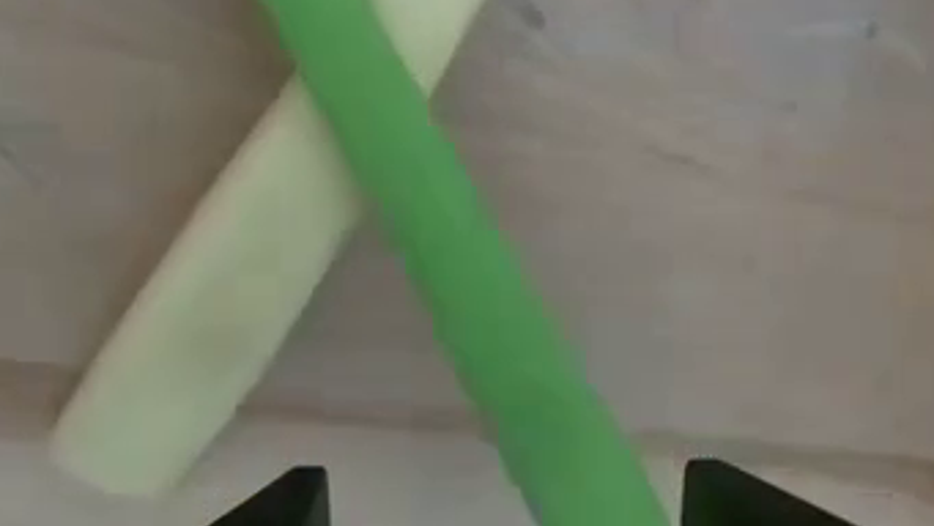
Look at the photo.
**How far must the arm move sideways so the gripper is aligned with the green spoon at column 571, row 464? Use metres.**
right: 0.01

**I need the approach-axis distance from the fingertips to the green spoon. Use metres. Just the number.**
0.01

